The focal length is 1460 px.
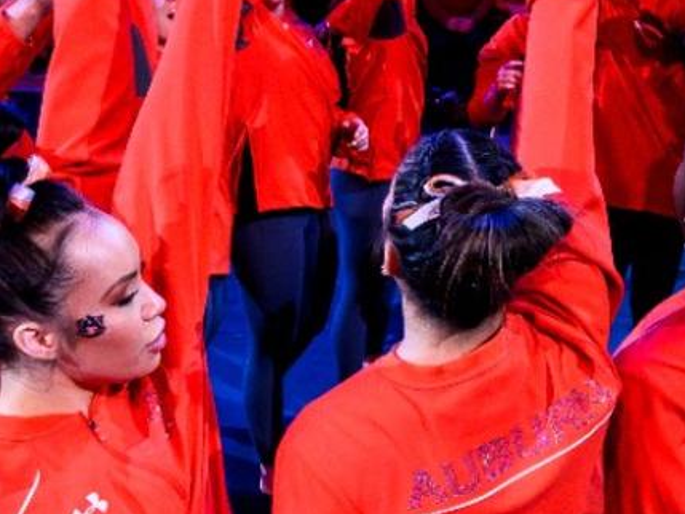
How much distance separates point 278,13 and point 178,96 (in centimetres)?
243

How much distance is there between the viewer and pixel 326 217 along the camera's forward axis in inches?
176

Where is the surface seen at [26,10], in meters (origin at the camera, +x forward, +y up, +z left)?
(2.76, 0.46, 0.59)

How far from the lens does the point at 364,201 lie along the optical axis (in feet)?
15.8

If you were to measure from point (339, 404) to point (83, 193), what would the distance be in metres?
0.66

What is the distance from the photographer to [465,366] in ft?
6.16

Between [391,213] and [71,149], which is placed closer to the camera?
[391,213]

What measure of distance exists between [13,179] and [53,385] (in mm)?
287

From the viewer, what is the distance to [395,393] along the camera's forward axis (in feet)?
6.06

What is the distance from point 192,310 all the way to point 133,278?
0.58 feet

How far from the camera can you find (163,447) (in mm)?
2039

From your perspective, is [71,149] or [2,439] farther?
[71,149]

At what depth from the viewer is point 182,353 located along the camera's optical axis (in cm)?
212

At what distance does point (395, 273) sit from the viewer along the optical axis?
188cm

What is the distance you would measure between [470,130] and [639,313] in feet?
8.57

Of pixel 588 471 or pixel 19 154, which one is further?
pixel 19 154

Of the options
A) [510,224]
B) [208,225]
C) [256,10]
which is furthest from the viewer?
[256,10]

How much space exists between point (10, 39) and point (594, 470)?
142 centimetres

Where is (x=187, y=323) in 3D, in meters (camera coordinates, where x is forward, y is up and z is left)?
(2.12, -0.09, 0.22)

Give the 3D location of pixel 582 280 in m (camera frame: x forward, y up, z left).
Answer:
(2.10, -0.03, -0.35)

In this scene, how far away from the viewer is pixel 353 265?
4763 millimetres

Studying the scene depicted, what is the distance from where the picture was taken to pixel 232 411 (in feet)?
16.8

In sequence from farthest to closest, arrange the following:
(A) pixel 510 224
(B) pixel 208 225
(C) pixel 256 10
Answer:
1. (C) pixel 256 10
2. (B) pixel 208 225
3. (A) pixel 510 224
